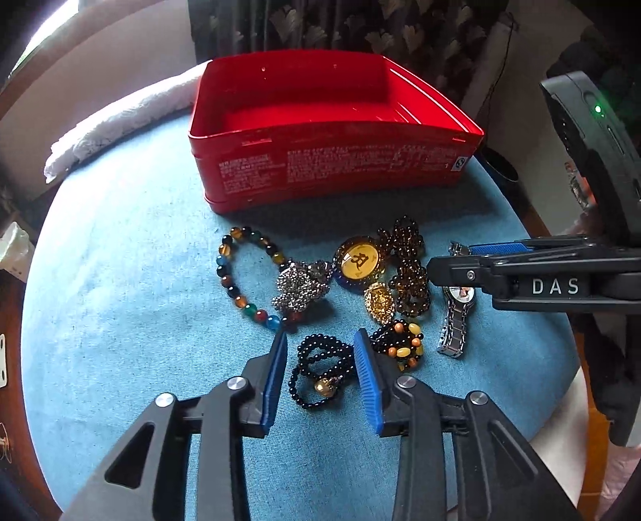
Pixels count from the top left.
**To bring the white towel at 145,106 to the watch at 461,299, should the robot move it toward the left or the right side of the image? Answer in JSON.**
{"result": "right"}

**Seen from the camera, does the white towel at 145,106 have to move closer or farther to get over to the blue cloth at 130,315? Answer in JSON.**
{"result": "closer"}

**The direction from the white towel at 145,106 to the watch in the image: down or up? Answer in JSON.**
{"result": "down"}

